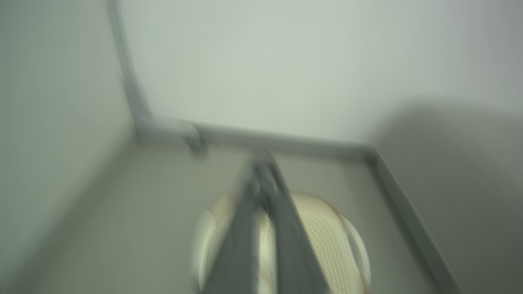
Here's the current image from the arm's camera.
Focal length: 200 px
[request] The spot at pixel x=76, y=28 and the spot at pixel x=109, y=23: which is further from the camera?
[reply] spot at pixel x=109, y=23
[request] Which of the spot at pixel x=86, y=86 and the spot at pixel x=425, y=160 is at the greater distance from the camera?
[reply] spot at pixel x=425, y=160
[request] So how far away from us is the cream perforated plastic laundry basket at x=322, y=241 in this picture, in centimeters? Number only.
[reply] 49.9
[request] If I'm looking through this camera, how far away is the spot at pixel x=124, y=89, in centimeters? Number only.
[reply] 60.1
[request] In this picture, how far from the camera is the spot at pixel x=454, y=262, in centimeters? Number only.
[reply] 42.2
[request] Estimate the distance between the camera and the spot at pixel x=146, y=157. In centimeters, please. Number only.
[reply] 69.3
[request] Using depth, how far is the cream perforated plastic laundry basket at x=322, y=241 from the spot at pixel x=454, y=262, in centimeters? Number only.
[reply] 29.2
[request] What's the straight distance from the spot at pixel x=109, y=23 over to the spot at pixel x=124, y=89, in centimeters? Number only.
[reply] 18.1
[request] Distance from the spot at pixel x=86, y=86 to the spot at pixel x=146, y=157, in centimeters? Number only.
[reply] 29.2
